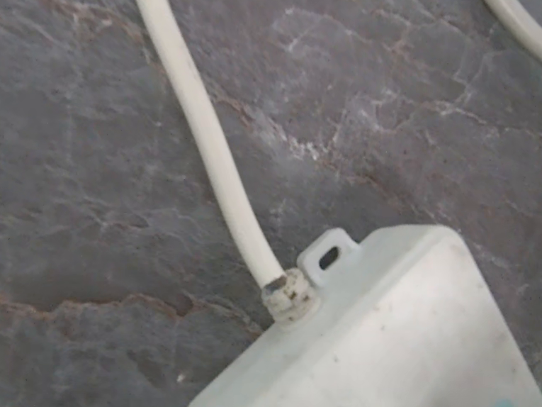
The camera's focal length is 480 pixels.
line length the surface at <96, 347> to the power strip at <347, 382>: 0.058 meters.
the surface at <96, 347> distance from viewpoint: 0.107 meters.
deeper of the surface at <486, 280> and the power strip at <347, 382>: The surface at <486, 280>.
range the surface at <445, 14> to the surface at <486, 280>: 0.078 meters.
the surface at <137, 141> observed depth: 0.115 meters.
